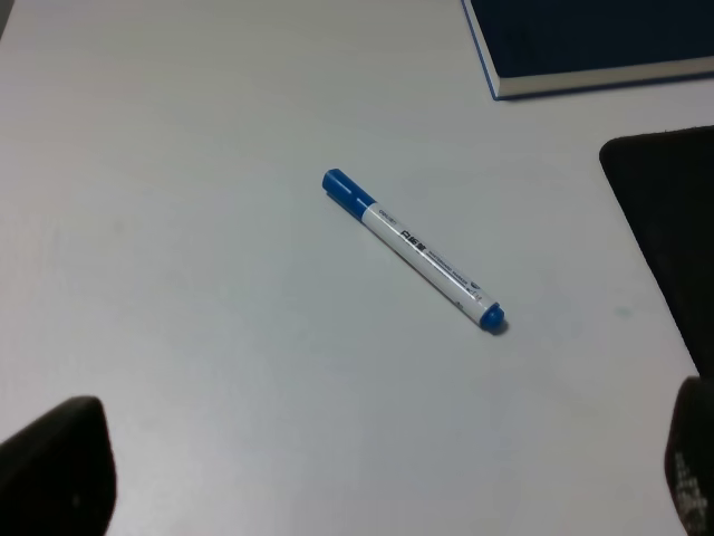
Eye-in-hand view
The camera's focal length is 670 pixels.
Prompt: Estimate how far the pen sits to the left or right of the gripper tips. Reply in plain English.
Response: Roughly 0.041 metres to the right for the pen.

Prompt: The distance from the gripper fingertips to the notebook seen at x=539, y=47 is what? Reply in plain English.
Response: 0.416 metres from the fingertips.

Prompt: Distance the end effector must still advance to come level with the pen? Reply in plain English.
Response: About 0.244 metres along the axis.

